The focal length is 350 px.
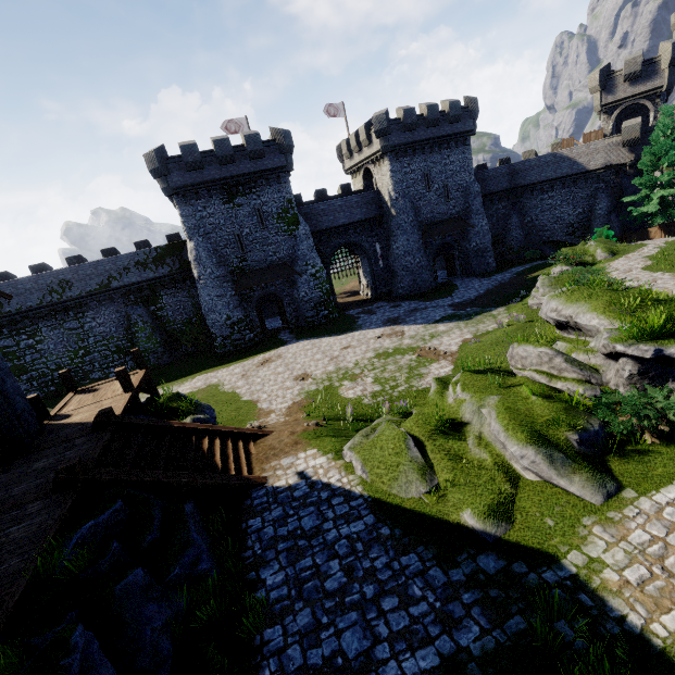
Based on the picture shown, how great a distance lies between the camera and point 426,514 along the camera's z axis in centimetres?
767

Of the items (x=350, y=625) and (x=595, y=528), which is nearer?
(x=350, y=625)

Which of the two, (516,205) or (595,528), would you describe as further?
(516,205)

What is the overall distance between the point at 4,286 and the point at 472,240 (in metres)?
43.2

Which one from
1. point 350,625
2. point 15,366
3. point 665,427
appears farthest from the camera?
point 15,366

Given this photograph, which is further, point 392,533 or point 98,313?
point 98,313

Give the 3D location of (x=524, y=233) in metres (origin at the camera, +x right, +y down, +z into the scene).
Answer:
(21.98, -12.27, 40.97)

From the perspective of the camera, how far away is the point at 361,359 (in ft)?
72.5

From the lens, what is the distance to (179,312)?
1317 inches

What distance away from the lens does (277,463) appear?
10.7 m

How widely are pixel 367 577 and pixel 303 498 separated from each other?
280 cm

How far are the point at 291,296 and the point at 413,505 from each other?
27.4m

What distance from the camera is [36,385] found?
1215 inches

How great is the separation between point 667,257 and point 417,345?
50.1 feet

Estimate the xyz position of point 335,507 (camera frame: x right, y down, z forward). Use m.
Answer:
(-0.06, 4.14, 8.47)

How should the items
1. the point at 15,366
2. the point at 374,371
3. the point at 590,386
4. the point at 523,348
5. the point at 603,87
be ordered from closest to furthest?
the point at 590,386
the point at 523,348
the point at 374,371
the point at 15,366
the point at 603,87

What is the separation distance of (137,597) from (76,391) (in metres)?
13.3

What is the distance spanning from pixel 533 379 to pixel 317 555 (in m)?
8.09

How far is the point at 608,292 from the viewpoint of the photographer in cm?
1224

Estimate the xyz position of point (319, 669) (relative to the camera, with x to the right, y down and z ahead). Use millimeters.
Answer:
(-292, 5212, 5429)

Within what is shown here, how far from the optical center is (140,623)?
5.47 metres

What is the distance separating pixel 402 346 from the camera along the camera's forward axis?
74.1 ft

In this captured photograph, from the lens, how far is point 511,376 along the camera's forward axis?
12037 mm
